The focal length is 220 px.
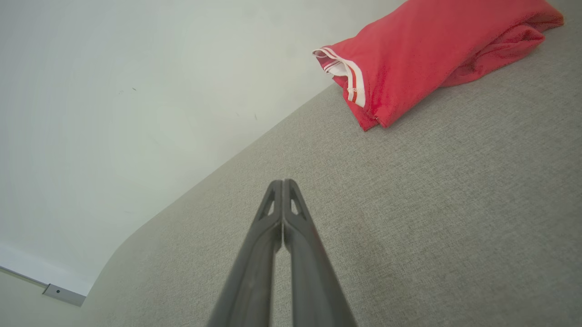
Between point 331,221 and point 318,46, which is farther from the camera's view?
point 318,46

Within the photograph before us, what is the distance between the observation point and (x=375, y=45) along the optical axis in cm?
23.3

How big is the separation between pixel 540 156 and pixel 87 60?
792 millimetres

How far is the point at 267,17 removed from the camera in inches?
19.09

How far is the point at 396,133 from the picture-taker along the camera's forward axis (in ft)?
0.716

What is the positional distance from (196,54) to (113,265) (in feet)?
1.759

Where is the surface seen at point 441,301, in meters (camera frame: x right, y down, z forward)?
(0.087, 0.070, 0.126)

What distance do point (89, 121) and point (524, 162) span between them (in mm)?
845

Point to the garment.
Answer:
(432, 50)

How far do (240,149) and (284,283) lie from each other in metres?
0.520

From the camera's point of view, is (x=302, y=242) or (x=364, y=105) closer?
(x=302, y=242)

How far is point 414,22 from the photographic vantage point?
21.7cm

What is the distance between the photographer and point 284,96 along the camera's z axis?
581mm

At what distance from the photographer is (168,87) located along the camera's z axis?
55.3 centimetres

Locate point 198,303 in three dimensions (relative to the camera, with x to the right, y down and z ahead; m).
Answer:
(-0.100, 0.133, 0.237)

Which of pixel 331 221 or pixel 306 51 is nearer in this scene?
pixel 331 221

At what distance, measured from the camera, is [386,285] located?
0.146 metres

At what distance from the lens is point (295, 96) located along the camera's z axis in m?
0.584
